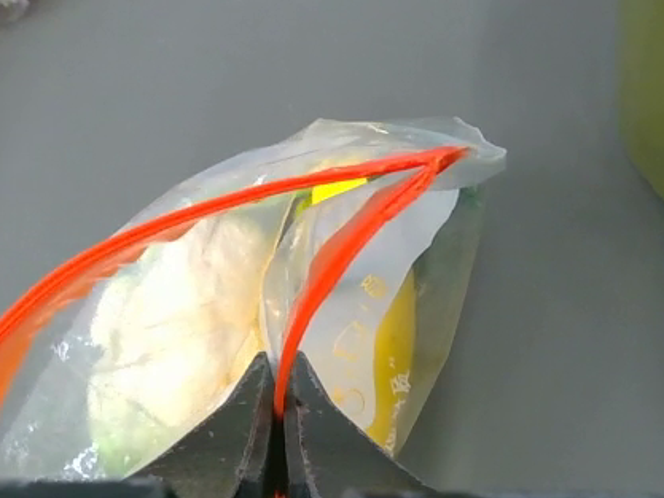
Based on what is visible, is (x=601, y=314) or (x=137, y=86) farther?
(x=137, y=86)

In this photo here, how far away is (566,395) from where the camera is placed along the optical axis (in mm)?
269

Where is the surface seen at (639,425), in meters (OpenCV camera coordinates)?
(0.125, 0.072, 0.257)

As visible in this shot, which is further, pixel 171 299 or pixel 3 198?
pixel 3 198

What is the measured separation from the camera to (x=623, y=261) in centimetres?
28.0

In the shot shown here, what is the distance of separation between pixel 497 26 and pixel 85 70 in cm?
27.8

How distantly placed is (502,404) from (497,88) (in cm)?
16.0

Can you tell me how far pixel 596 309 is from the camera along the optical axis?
0.277 meters

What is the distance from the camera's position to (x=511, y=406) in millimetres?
274

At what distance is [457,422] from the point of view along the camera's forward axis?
0.915 ft

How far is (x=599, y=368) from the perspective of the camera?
269mm

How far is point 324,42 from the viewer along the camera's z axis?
37.5 centimetres

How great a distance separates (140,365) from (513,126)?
212 mm

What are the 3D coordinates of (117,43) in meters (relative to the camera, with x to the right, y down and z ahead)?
(-0.150, -0.143, 0.434)

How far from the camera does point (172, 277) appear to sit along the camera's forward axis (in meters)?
0.233

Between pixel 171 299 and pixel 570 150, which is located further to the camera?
pixel 570 150

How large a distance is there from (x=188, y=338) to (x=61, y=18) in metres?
0.346
